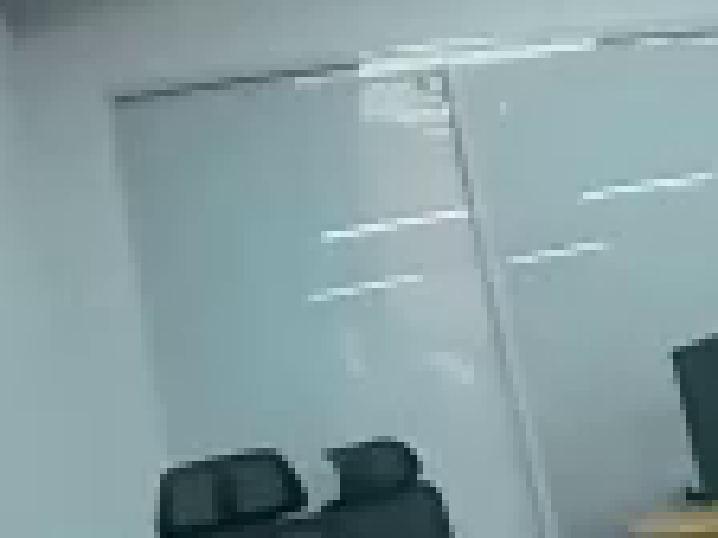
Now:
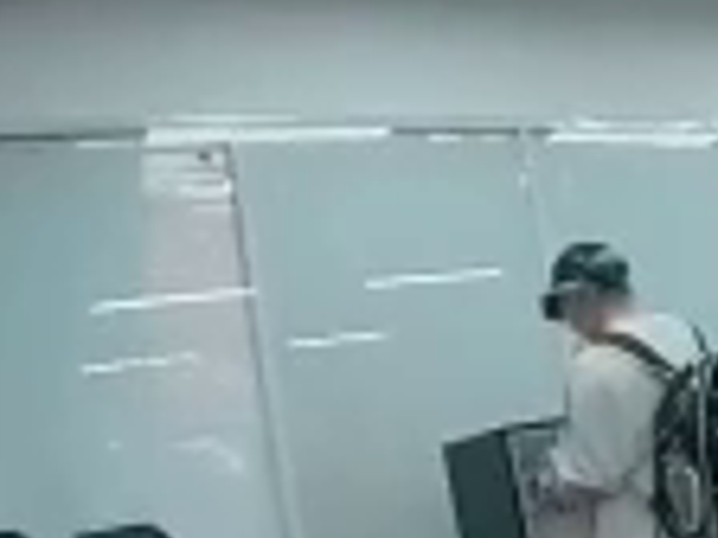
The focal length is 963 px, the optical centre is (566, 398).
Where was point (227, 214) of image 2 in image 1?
[447, 137]
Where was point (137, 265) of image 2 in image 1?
[363, 193]
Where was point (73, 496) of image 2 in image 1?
[320, 415]
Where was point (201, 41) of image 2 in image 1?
out of view
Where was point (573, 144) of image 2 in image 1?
out of view
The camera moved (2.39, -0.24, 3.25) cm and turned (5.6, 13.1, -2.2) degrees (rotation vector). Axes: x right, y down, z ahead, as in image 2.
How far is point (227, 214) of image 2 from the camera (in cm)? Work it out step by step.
Match in image 1: (447, 137)
Lens distortion: too large to triangulate
Depth: about 297.0 cm
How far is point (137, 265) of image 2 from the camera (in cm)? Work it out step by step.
Match in image 1: (363, 193)
Lens distortion: too large to triangulate
Depth: about 279.4 cm
